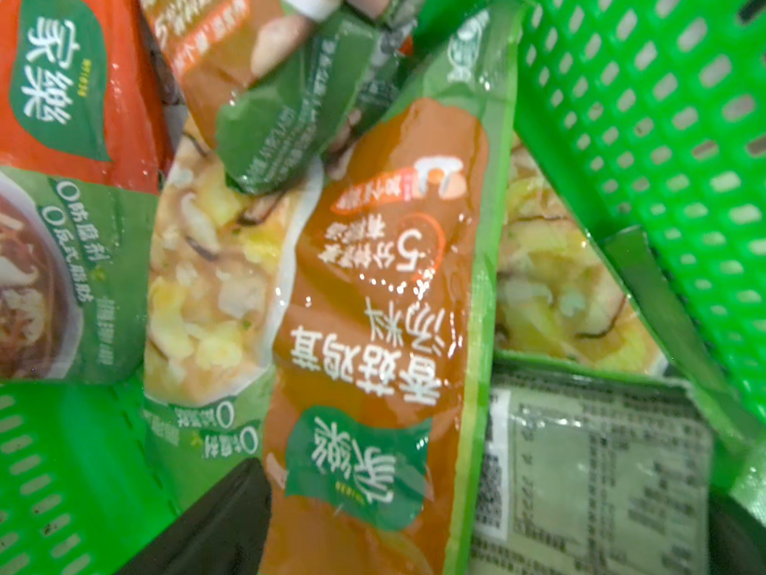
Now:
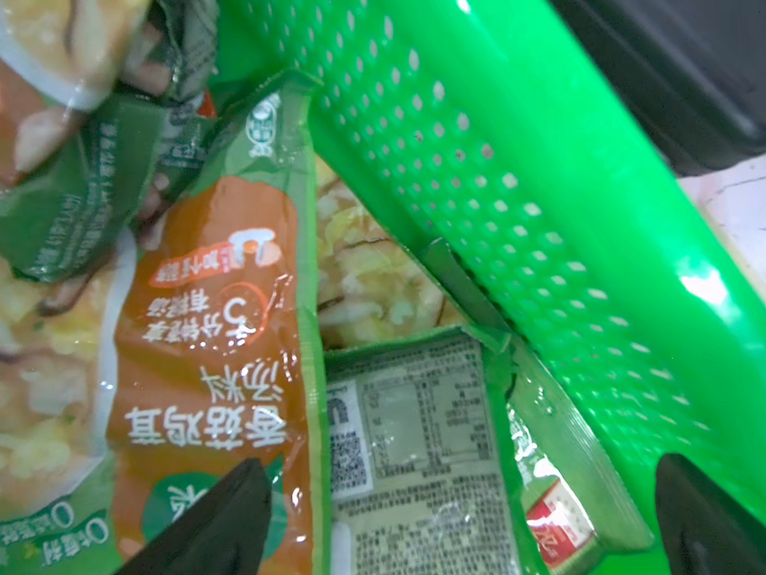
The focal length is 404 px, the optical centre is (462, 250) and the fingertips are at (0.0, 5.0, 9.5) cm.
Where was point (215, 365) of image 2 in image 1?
[381, 300]
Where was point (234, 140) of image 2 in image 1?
[433, 64]
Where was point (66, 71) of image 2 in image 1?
out of view
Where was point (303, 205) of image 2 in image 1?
[497, 136]
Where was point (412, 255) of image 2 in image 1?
[594, 242]
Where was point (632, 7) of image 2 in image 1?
out of view
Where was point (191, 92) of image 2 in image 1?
[404, 18]
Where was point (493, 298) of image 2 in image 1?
[692, 311]
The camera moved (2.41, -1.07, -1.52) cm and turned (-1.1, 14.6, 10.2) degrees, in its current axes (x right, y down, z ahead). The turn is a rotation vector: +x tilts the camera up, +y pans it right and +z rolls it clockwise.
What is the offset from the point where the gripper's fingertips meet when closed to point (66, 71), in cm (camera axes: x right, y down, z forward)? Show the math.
Same point in image 1: out of view, so can't triangulate
Depth by eye ≈ 8.9 cm
Right of the camera ≈ -8.7 cm
Down from the camera ≈ -3.7 cm
From the fingertips = (right, down, depth) − fingertips = (-8.7, -3.7, 8.9) − (0.0, 5.0, 9.5) = (-8.7, -8.7, -0.6) cm
Between the fingers? no
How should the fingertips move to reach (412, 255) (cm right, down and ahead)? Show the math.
Same point in image 1: (594, 242)
Lens distortion: small
Corrected for the turn = (594, 242) rotated by (1.1, -14.6, -10.2) degrees = (483, 222)
Parallax in x = 483 − 412 = 71 px
Pixels from centre = 483 − 462 = 21 px
Depth = (focal length × move right − pixels from centre × move ahead) / parallax = (404 × 2.41 − 21 × (-1.52)) / 71 = (973.64 − (-31.92)) / 71 = 1005.56 / 71 = 14.2 cm
Right of the camera = (x − centre x) × depth / focal length = (412 − 462) × 14.2 / 404 = -1.8 cm
Down from the camera = (y − centre y) × depth / focal length = (255 − 250) × 14.2 / 404 = 0.2 cm
From the fingertips = (right, down, depth) − fingertips = (-1.8, 0.2, 14.2) − (0.0, 5.0, 9.5) = (-1.8, -4.8, 4.7) cm
Between the fingers? no
